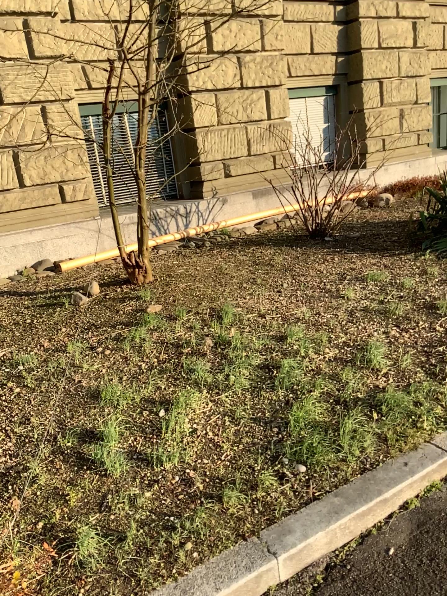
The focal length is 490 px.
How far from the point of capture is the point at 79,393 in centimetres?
292

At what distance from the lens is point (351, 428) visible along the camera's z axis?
7.88 feet

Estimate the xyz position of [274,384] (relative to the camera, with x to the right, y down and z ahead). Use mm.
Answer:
(305, 540, 2871)

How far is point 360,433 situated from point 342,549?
59cm

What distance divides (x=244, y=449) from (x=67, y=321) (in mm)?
2286

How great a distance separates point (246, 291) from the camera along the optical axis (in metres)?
4.45

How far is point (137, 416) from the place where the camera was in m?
2.66

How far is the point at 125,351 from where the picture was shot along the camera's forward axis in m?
3.40

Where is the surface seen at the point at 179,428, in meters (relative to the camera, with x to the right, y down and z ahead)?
(-0.22, 0.71, 2.54)

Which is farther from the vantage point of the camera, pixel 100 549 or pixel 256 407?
pixel 256 407

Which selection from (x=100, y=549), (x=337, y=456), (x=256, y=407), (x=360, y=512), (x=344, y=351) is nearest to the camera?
(x=100, y=549)

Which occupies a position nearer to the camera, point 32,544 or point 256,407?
point 32,544

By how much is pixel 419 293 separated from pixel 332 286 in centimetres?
73

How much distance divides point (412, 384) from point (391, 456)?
619mm

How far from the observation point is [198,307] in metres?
4.10

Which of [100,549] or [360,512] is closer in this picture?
[100,549]

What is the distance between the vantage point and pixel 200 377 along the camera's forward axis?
9.86ft

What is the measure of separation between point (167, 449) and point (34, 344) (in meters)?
1.80

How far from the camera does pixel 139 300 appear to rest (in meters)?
4.37

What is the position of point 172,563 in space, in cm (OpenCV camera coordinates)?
(-18, 98, 177)

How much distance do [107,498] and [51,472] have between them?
13.8 inches

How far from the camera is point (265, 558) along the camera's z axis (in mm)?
1771

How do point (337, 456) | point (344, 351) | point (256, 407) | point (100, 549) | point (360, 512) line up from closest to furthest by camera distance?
point (100, 549), point (360, 512), point (337, 456), point (256, 407), point (344, 351)
